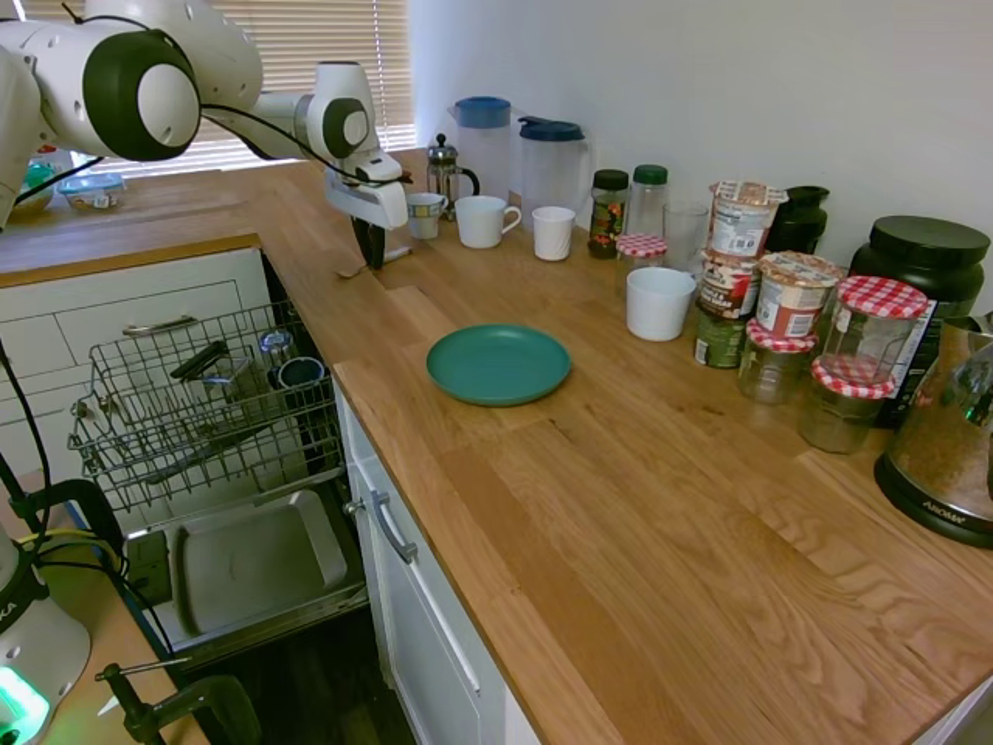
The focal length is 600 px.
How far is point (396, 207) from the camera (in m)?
1.01
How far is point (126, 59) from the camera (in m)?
0.50
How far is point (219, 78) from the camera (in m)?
0.65
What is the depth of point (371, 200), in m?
1.03
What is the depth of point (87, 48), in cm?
50.2
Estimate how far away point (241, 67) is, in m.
0.67
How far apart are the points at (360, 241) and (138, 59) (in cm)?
62.4
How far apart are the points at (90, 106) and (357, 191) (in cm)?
56.0
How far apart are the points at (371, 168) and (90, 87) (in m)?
0.51
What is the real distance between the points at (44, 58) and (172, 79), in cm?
9.8
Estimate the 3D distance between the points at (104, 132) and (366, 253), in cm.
63.2
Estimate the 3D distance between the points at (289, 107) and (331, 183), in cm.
21.7
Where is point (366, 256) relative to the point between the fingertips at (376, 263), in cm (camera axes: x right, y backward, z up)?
-1.8, 0.0, 1.2
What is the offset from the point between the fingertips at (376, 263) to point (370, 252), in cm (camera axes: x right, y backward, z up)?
-1.2, -0.1, 2.1
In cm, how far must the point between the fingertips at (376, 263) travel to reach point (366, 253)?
2.4
